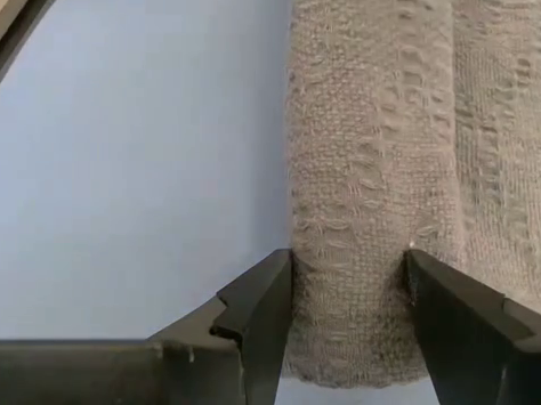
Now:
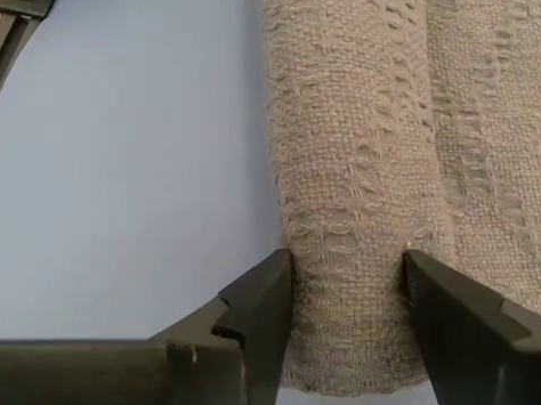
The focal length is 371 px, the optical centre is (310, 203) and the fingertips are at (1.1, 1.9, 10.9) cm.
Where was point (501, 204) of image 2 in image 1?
[509, 217]
